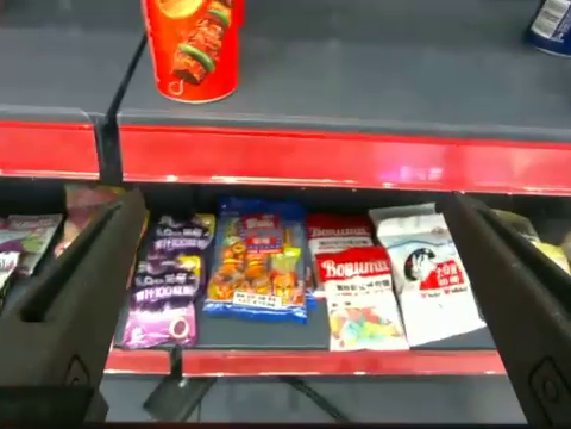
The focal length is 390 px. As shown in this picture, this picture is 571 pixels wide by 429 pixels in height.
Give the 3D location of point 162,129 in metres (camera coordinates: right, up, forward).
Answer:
(-0.088, 0.060, 0.275)

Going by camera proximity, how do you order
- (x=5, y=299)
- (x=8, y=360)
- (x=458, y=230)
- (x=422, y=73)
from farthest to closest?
(x=5, y=299) → (x=422, y=73) → (x=458, y=230) → (x=8, y=360)

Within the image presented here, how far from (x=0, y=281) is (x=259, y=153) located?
0.56 meters

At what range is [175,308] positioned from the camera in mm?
601

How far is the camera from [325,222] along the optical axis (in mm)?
749

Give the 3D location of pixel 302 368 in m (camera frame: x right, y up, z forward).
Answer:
(0.027, -0.241, 0.606)

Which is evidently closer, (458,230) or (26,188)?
(458,230)

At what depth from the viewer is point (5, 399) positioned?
2.31 inches

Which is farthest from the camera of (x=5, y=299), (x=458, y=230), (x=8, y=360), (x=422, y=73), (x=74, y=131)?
(x=5, y=299)

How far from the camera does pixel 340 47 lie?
0.38m

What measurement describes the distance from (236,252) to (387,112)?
414 millimetres

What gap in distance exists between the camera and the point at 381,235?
0.69 m

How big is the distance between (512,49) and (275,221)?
433mm

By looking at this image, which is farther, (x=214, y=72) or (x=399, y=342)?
(x=399, y=342)

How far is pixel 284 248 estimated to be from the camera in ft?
2.22

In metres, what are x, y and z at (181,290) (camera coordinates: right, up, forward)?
(-0.168, -0.123, 0.622)

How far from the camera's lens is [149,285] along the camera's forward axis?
625 millimetres

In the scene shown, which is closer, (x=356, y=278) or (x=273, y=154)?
(x=273, y=154)

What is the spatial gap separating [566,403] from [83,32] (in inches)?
16.84

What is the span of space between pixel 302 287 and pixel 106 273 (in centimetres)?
55.6

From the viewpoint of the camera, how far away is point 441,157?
29.8 cm

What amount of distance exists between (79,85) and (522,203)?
0.83 meters

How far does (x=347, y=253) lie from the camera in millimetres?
676
